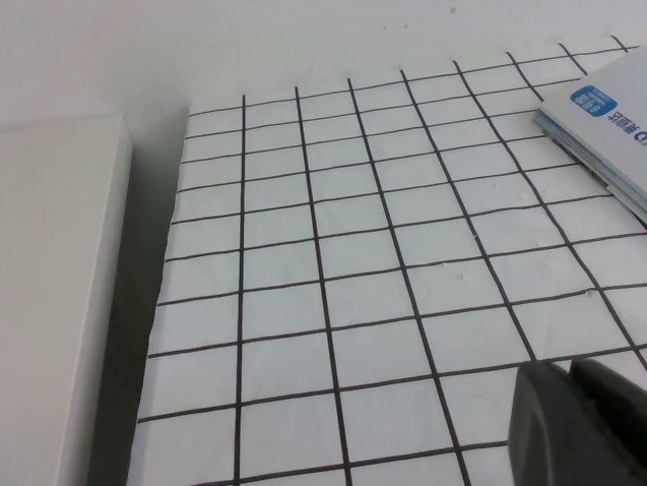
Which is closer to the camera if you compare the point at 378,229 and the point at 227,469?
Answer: point at 227,469
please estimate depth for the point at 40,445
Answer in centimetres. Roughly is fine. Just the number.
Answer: 30
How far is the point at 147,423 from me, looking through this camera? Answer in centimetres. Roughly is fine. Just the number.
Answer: 30
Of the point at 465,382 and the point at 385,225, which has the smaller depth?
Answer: point at 465,382
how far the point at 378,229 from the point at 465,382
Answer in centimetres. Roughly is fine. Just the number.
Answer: 13
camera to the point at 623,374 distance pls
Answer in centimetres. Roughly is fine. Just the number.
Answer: 29
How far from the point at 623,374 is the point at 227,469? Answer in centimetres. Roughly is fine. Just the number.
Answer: 19
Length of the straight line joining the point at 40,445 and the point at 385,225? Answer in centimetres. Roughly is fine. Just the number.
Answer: 24
